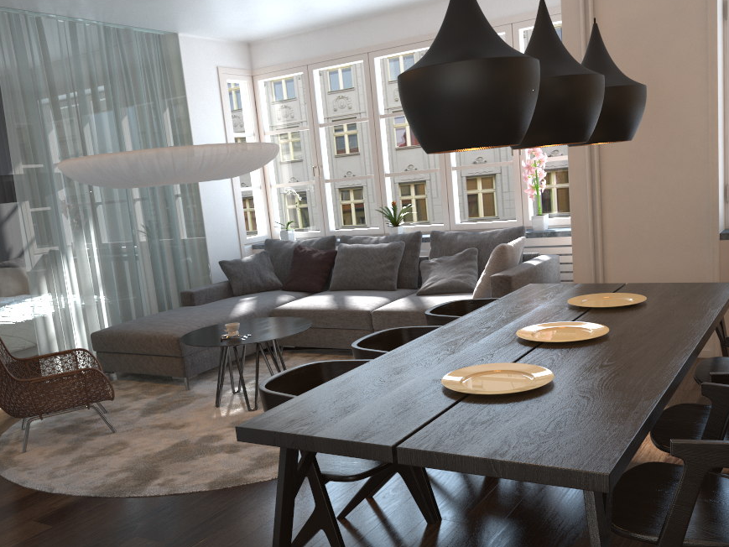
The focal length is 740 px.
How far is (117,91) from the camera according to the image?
6.22 meters

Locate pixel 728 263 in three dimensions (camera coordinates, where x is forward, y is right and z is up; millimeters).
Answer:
(4643, 2287, 60)

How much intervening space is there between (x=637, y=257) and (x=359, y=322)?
6.58 feet

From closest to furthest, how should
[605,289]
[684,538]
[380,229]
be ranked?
[684,538] → [605,289] → [380,229]

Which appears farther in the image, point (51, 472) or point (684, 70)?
point (684, 70)

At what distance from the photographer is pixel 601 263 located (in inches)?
198

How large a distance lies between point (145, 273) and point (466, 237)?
2.74 metres

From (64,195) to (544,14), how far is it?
4243mm

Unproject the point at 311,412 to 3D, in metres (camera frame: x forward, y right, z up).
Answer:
(2.23, -0.16, -0.42)

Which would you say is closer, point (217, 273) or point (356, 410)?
point (356, 410)

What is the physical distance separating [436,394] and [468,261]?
140 inches

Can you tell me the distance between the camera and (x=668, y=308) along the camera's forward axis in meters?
3.21

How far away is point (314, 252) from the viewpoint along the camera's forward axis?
6.64 metres

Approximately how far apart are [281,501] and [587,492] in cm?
95

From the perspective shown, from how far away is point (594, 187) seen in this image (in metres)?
5.03

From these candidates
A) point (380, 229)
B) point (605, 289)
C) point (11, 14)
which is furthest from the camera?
point (380, 229)

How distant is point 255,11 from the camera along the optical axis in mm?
6253

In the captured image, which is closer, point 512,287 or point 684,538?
point 684,538

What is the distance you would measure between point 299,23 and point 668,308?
15.6 feet

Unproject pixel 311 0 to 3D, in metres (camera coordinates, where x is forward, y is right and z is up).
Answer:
(6.07, -0.42, 2.17)

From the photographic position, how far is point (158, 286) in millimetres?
6522

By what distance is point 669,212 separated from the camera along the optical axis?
4.79 m

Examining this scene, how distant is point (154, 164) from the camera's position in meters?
4.50
